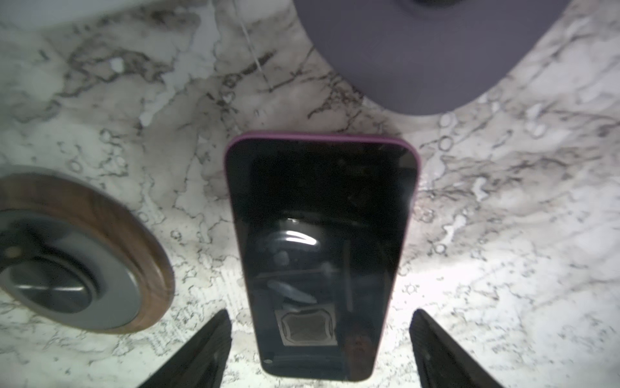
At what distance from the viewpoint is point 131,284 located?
106 millimetres

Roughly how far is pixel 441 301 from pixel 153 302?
15.2cm

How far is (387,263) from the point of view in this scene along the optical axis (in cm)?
9.5

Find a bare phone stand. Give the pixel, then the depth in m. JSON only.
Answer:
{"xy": [77, 255], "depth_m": 0.098}

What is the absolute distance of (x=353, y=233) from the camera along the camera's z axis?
0.290 ft

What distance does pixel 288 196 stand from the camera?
0.082 m

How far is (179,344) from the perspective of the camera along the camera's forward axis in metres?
0.141

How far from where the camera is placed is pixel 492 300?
11.3 centimetres

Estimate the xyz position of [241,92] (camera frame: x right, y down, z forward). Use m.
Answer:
(-0.026, -0.034, 0.075)

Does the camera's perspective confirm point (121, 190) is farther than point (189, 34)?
Yes

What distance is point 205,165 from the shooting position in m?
0.087

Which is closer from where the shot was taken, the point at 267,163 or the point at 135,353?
the point at 267,163

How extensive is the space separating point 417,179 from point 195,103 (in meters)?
0.083

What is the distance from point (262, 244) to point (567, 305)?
0.160 metres

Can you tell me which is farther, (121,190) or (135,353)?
(135,353)

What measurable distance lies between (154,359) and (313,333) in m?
0.120

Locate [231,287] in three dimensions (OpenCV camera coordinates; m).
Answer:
(-0.046, 0.045, 0.116)

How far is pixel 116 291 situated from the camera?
0.354ft
